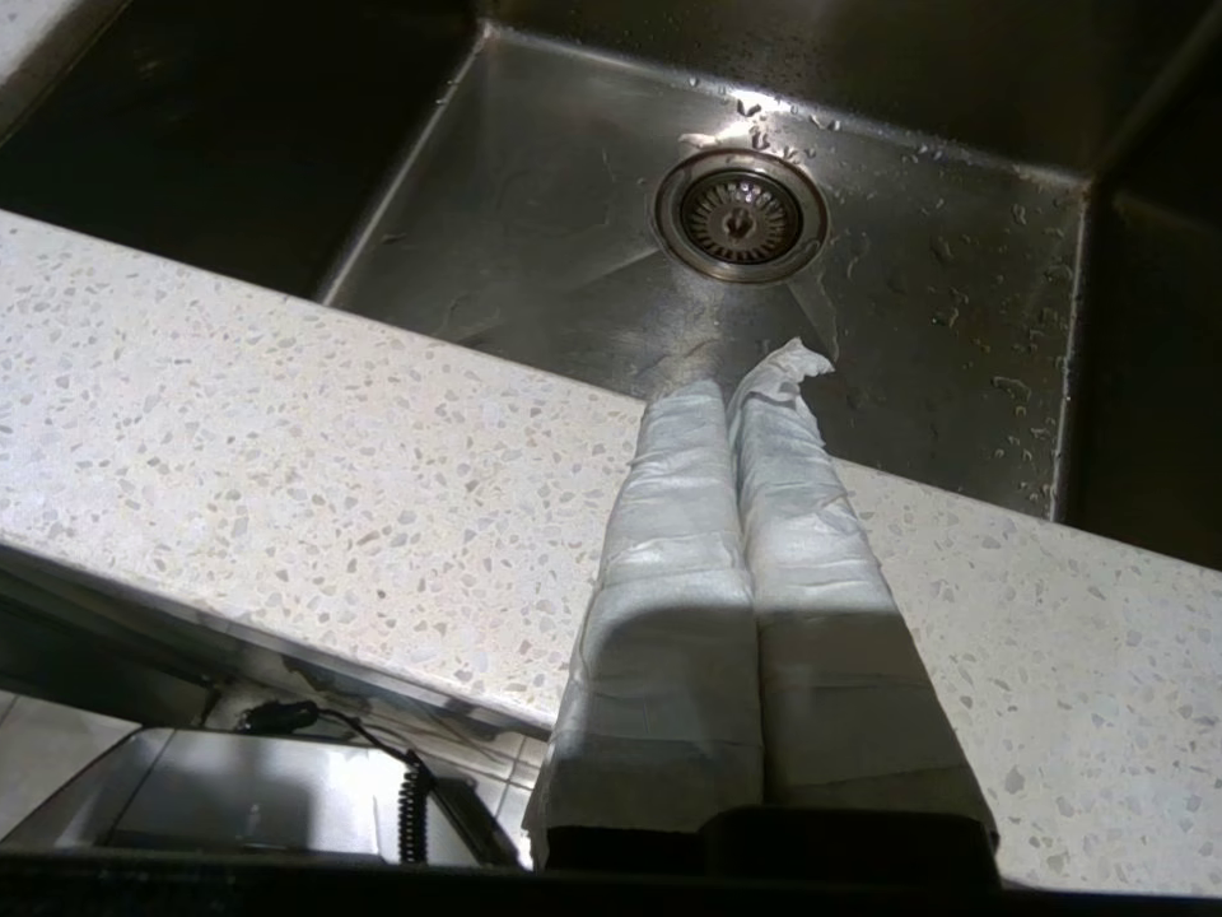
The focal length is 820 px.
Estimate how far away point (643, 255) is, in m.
0.575
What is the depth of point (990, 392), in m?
0.535
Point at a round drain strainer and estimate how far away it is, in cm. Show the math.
Position in the image: (736, 205)
Endpoints: (656, 216), (824, 216)
Span in pixels = 824 - 656 = 168 px
Physical span: about 12.3 cm
Depth = focal length * physical span / span in pixels = 820 * 12.3 / 168 = 60.0 cm
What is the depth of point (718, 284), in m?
0.566
